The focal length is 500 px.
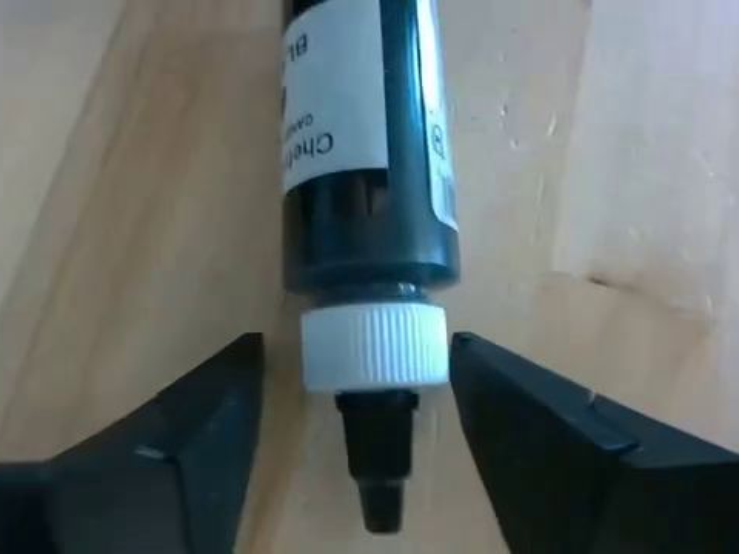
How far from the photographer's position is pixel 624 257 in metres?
0.129

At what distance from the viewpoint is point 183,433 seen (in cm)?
6.2

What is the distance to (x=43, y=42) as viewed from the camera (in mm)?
119

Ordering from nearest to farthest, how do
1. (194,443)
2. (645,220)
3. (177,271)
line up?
1. (194,443)
2. (177,271)
3. (645,220)

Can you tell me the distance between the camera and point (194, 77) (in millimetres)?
123

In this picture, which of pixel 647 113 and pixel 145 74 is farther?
pixel 647 113

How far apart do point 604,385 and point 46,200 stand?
0.136 m

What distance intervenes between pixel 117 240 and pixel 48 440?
4.5 centimetres

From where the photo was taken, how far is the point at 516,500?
8.8 centimetres

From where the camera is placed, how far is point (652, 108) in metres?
0.142

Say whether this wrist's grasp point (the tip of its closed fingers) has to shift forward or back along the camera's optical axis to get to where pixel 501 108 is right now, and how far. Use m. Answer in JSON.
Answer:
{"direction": "forward", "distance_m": 0.025}

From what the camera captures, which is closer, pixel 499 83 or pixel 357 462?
pixel 357 462

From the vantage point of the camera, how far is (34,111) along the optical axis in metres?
0.114

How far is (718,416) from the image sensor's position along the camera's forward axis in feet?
0.403

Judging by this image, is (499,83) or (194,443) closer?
(194,443)

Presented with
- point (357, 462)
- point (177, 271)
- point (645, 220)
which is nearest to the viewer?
point (357, 462)

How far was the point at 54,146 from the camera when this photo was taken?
0.113 m

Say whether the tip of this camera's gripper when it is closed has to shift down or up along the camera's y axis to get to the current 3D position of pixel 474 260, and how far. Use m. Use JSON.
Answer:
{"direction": "up", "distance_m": 0.022}

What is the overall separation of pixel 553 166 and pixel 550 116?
1.5 centimetres

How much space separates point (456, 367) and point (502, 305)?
0.020 metres

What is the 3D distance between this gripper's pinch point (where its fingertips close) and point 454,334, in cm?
2.1

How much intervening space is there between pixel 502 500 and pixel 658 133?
4.16 inches

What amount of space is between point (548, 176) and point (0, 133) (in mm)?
135

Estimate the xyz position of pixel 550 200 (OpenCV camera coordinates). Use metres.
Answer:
(0.045, -0.019, 0.130)

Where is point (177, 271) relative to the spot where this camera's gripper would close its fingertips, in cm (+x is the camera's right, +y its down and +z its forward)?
(-4.4, -2.0, 0.1)

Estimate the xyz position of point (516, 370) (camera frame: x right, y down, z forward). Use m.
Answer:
(0.026, 0.016, 0.091)

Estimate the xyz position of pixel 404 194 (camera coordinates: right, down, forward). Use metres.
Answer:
(0.006, -0.014, 0.088)
